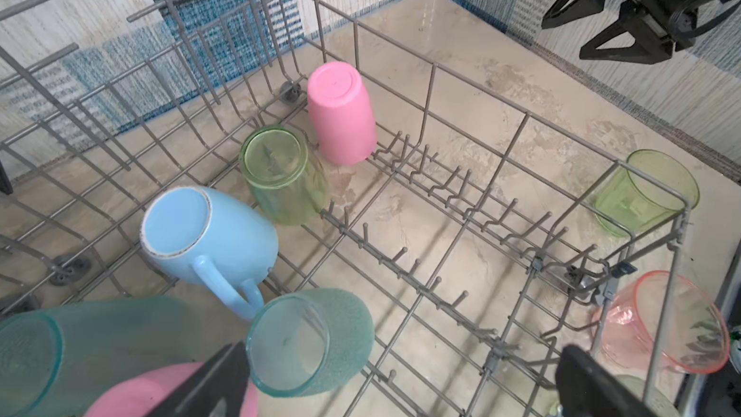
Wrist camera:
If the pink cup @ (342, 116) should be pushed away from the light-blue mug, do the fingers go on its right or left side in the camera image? left
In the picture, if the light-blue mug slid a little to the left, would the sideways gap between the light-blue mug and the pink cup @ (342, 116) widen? yes
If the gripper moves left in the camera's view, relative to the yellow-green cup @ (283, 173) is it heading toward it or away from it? toward it
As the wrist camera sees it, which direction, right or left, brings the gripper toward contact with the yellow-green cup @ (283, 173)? left
